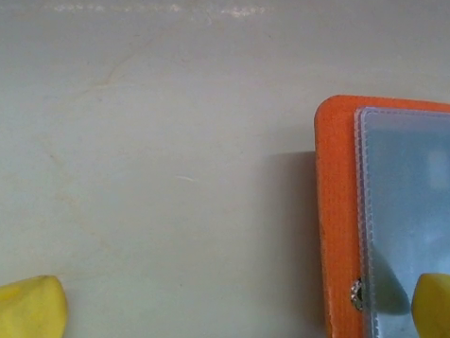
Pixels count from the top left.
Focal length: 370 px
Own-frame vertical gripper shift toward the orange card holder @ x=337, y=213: up
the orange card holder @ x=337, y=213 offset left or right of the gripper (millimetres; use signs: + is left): -25
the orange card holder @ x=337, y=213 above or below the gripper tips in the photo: above
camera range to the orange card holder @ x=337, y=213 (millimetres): 94
